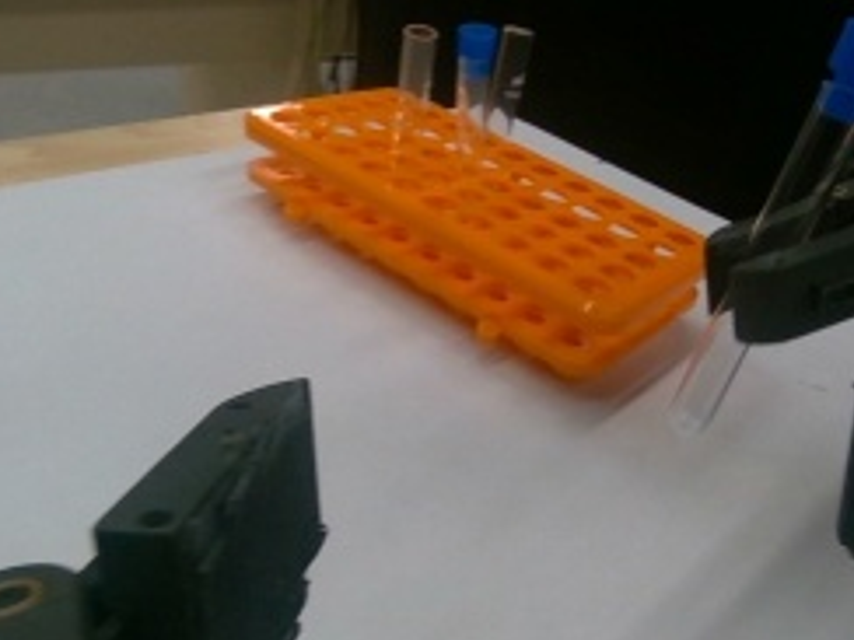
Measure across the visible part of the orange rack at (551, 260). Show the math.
Actual size ~ 25.0 cm
Edge pixels: (246, 114), (665, 323)
Apparent size = sqrt((665 - 246)**2 + (323 - 114)**2) = 468 px
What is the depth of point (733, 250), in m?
0.208
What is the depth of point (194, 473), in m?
0.074
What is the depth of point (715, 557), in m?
0.291
